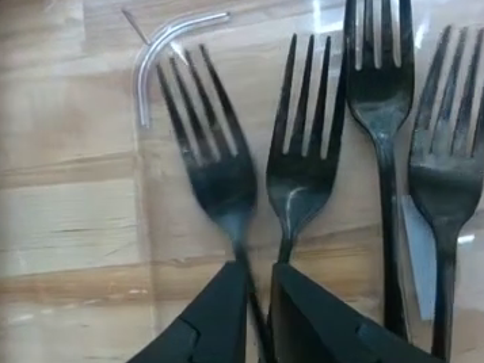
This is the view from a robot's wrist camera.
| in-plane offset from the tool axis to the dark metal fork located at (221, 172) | 0.009 metres to the left, 0.013 metres up. |
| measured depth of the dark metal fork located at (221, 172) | 0.155 metres. |
